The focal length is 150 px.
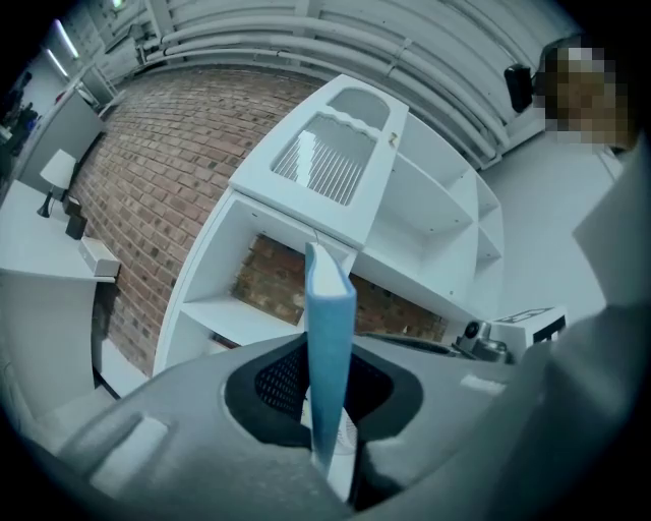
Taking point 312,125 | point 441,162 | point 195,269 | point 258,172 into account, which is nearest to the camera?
point 195,269

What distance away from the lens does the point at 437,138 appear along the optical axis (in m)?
0.461

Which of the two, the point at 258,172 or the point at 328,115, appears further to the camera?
the point at 328,115

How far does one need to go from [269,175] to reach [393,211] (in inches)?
20.84

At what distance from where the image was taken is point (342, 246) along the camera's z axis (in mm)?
302

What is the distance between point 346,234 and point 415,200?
1.318 feet

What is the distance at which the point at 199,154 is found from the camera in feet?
1.817

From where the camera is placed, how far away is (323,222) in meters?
0.279

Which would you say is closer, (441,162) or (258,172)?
(258,172)

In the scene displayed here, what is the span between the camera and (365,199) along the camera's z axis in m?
0.303

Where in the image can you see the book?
(329, 326)

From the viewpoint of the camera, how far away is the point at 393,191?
511mm

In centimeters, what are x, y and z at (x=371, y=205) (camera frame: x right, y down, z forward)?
(10.2, -11.1, 30.4)

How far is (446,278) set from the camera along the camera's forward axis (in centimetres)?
46.8

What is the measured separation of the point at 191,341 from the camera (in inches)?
11.87

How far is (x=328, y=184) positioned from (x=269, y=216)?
0.136m

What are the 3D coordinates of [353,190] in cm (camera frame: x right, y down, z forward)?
(6.5, -14.3, 30.6)

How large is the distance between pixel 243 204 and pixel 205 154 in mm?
642
